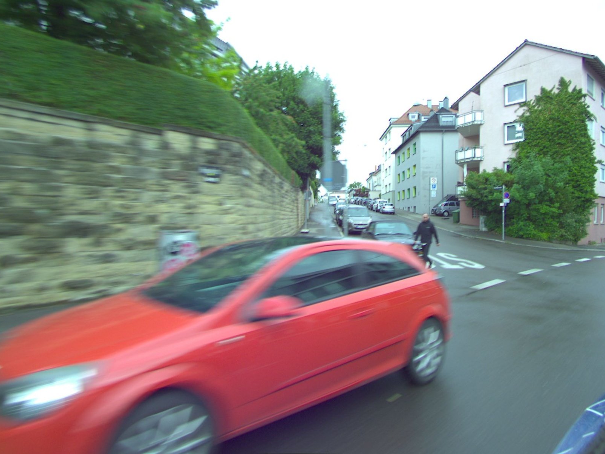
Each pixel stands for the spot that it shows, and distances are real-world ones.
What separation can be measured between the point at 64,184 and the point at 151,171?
1409 mm

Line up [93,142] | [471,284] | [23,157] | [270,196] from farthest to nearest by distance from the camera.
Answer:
[270,196], [471,284], [93,142], [23,157]

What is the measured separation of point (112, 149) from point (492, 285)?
8445 mm

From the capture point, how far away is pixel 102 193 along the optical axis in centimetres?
619

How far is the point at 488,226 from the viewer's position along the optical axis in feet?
92.3

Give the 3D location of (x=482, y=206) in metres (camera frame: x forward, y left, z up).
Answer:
(28.29, -13.46, 1.46)

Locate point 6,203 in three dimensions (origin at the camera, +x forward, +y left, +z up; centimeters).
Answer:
(535, 428, 33)

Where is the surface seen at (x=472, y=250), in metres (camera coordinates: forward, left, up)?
(16.11, -7.23, -0.97)

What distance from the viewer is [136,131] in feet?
21.8

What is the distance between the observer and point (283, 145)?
20070 millimetres

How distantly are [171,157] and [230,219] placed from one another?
1651 mm

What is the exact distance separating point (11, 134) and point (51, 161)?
1.95ft

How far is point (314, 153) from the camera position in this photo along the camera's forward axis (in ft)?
115

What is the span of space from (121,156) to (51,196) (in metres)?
1.25

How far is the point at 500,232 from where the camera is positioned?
26.7 meters

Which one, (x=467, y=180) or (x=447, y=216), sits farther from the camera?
(x=447, y=216)

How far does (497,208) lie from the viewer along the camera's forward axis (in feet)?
89.3

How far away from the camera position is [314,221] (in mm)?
32188

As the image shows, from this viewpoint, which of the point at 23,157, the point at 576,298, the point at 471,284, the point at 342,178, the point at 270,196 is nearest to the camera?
the point at 23,157

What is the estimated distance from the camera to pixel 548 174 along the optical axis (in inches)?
939

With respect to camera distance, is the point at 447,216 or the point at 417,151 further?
the point at 417,151

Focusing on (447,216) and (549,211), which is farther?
(447,216)

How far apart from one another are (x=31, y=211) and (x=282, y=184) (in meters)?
11.1
